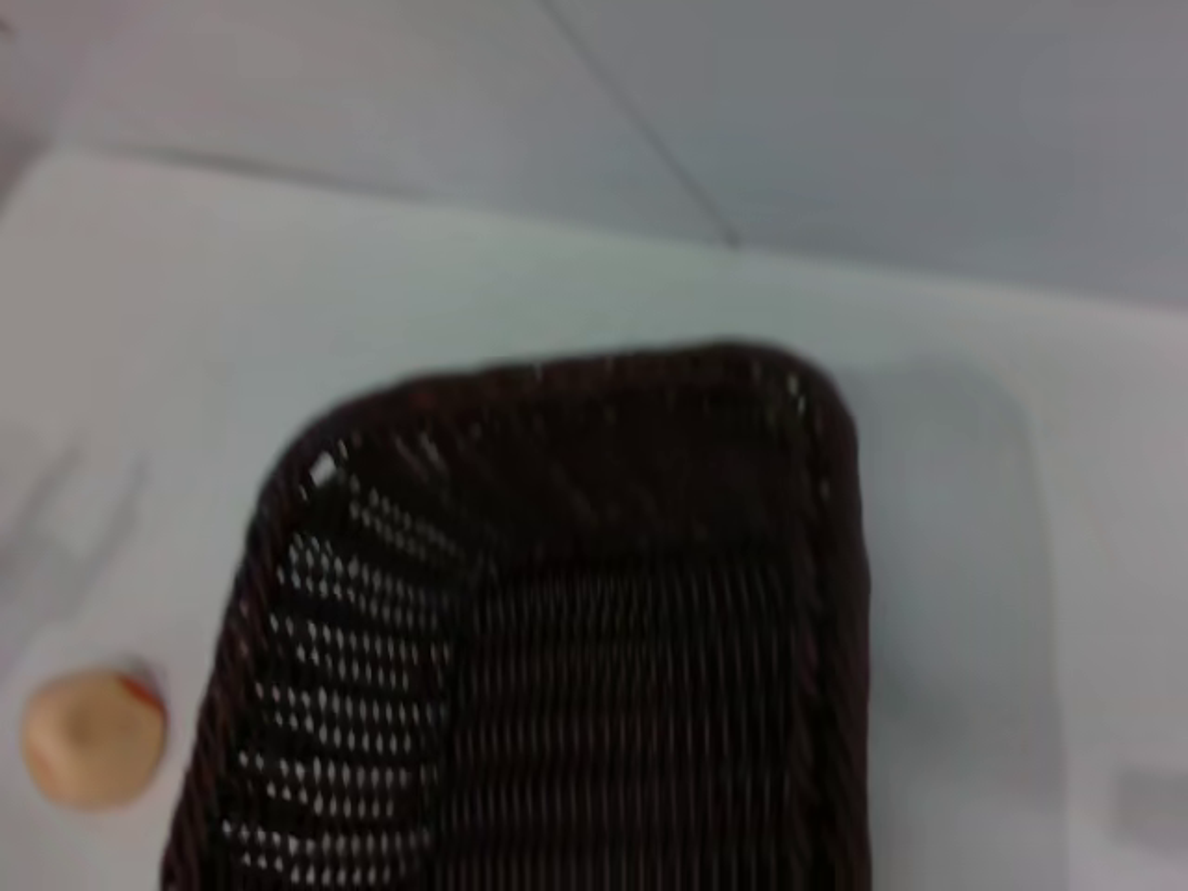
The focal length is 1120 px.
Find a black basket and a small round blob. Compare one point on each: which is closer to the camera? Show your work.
Black basket: at (596, 630), depth ≈ 40.0 cm
Small round blob: at (93, 736), depth ≈ 46.4 cm
Compare the depths: 40.0 < 46.4
Answer: black basket
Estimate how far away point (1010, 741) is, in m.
0.32
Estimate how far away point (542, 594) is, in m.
0.42
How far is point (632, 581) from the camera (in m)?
0.40
